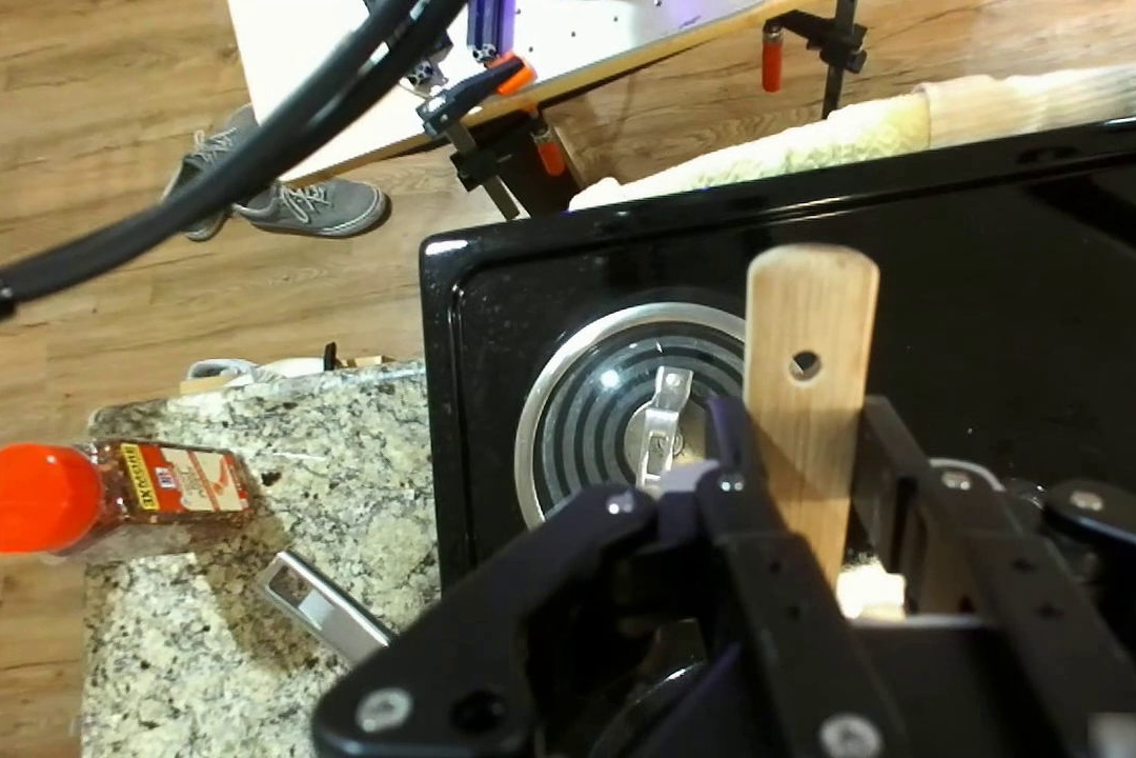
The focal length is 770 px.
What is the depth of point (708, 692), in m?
0.087
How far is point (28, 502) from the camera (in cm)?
38.3
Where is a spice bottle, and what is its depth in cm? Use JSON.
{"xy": [106, 501], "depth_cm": 40.4}
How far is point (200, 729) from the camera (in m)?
0.502
